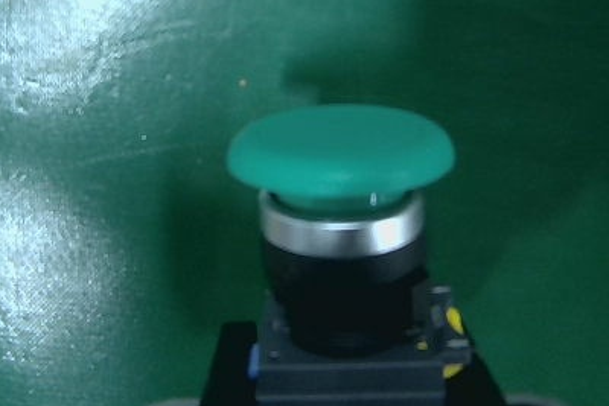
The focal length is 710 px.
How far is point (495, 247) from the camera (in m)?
0.17
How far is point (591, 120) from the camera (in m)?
0.16
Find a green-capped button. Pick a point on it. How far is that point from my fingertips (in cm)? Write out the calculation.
Where the fingertips would meet: at (339, 362), depth ≈ 16.0 cm
Green-capped button: at (332, 158), depth ≈ 12.7 cm
Forward = object depth − fingertip depth = 12.7 − 16.0 = -3.3 cm
Right of the fingertips ≈ -0.4 cm
Down from the fingertips ≈ -4.8 cm
Total distance = √(forward² + right² + down²) = √((-3.3)² + (-0.4)² + (-4.8)²) = 5.8 cm
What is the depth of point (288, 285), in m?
0.13
